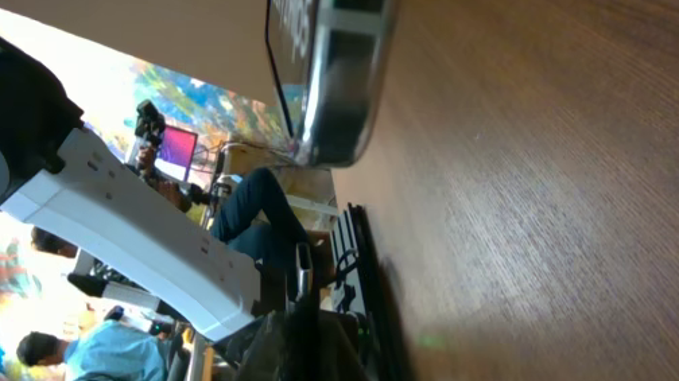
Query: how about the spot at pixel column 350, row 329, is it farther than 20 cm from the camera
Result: Yes.
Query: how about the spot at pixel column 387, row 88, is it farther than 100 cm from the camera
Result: No.
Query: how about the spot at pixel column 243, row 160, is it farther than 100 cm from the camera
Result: Yes.
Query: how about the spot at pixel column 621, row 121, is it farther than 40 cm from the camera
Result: No.
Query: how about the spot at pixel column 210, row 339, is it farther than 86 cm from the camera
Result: No.
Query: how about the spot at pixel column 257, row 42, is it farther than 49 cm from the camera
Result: Yes.
